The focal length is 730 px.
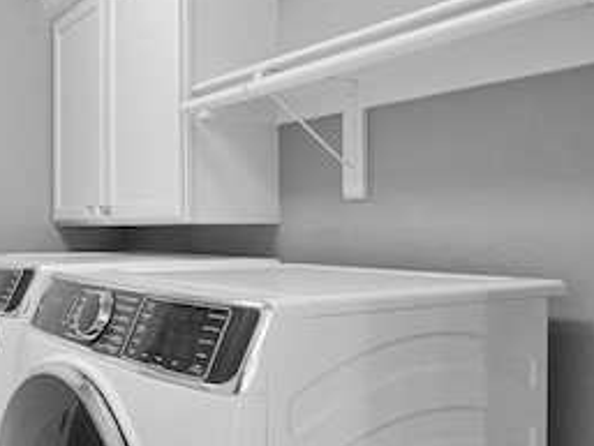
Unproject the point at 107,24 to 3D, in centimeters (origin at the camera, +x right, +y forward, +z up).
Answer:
(-58, 218, 61)

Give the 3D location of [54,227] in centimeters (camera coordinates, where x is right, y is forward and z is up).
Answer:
(-89, 256, -2)

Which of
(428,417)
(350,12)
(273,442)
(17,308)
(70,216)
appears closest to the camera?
(273,442)

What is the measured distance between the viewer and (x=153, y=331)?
3.33ft

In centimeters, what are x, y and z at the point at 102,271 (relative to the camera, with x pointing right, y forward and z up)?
(-37, 136, -9)

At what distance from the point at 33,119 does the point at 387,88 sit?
4.64ft

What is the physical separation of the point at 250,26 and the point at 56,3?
2.85ft

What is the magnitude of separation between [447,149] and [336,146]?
0.34 metres

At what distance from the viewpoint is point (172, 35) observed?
1.89m

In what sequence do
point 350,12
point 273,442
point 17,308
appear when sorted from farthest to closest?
point 350,12
point 17,308
point 273,442

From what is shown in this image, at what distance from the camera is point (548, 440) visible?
142 cm

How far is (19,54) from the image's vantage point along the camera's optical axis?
2.45 meters

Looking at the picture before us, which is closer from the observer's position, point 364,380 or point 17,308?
point 364,380

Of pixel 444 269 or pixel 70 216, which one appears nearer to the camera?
pixel 444 269

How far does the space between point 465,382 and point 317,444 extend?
0.32 meters

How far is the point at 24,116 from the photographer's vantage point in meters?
2.47

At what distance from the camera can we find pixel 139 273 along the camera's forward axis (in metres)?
1.30

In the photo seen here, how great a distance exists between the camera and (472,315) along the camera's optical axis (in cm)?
118

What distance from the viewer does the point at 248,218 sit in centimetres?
198

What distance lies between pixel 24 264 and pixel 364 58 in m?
0.85

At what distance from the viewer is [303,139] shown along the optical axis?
1.95 m

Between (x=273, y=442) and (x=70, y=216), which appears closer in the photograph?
(x=273, y=442)

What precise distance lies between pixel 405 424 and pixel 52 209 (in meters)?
1.82
